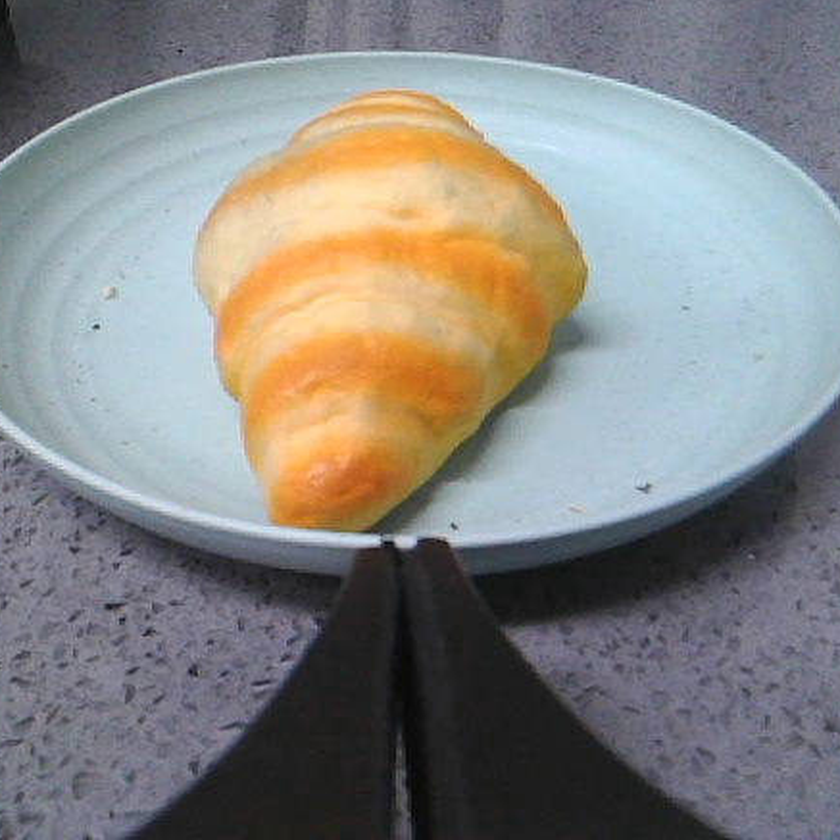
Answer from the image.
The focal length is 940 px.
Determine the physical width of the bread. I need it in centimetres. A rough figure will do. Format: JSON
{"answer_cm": 8}

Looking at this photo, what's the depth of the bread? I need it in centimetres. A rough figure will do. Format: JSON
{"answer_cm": 17}

